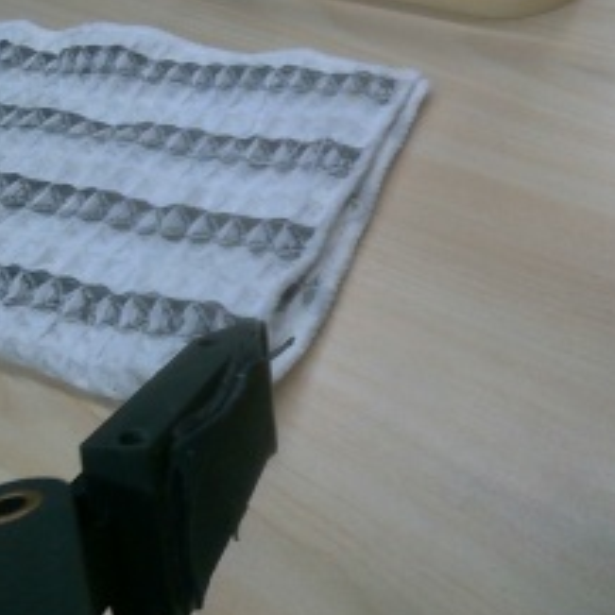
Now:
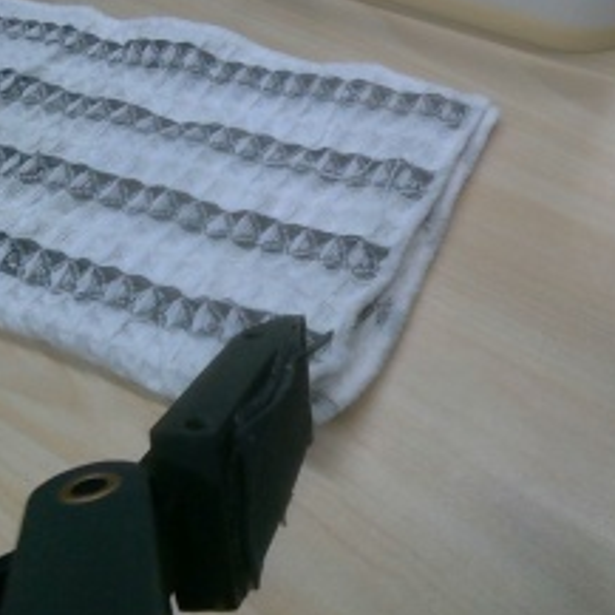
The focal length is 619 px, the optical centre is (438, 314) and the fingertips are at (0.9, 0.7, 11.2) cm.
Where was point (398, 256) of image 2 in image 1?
[323, 234]
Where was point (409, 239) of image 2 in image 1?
[335, 216]
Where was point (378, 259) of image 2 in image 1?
[304, 239]
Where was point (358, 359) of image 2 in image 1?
[283, 341]
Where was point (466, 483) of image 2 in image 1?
[420, 468]
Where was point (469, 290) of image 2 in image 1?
[401, 264]
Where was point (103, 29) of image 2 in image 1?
[38, 41]
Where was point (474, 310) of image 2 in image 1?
[404, 282]
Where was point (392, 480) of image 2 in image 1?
[326, 461]
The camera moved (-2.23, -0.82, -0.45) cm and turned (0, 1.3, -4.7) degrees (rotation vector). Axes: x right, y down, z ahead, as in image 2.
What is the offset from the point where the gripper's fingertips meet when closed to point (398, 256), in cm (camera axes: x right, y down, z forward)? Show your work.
Match in image 1: (323, 234)
Lens distortion: small
With the camera's turn undone = (323, 234) rotated by (0, -1.3, 4.7) degrees = (315, 224)
Disparity in x = 315 - 398 = -83 px
Pixels from centre = 315 - 438 = -123 px
Depth = (focal length × move right - pixels from centre × move ahead) / disparity = (619 × (-2.23) - (-123) × (-0.45)) / (-83) = (-1380.37 - 55.35) / (-83) = -1435.72 / (-83) = 17.3 cm
Right of the camera = (x - centre x) × depth / focal length = (398 - 438) × 17.3 / 619 = -1.1 cm
Down from the camera = (y - centre y) × depth / focal length = (256 - 314) × 17.3 / 619 = -1.6 cm
Offset = (right, down, depth) - fingertips = (-1.1, -1.6, 17.3) - (0.9, 0.7, 11.2) = (-2.0, -2.3, 6.1) cm
Between the fingers? no
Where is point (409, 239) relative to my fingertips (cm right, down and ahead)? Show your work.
Match in image 1: (335, 216)
Lens distortion: small
With the camera's turn undone = (335, 216) rotated by (0, -1.3, 4.7) degrees = (329, 207)
Disparity in x = 329 - 409 = -80 px
Pixels from centre = 329 - 438 = -109 px
Depth = (focal length × move right - pixels from centre × move ahead) / disparity = (619 × (-2.23) - (-109) × (-0.45)) / (-80) = (-1380.37 - 49.05) / (-80) = -1429.42 / (-80) = 17.9 cm
Right of the camera = (x - centre x) × depth / focal length = (409 - 438) × 17.9 / 619 = -0.8 cm
Down from the camera = (y - centre y) × depth / focal length = (239 - 314) × 17.9 / 619 = -2.2 cm
Offset = (right, down, depth) - fingertips = (-0.8, -2.2, 17.9) - (0.9, 0.7, 11.2) = (-1.7, -2.9, 6.7) cm
Between the fingers? no
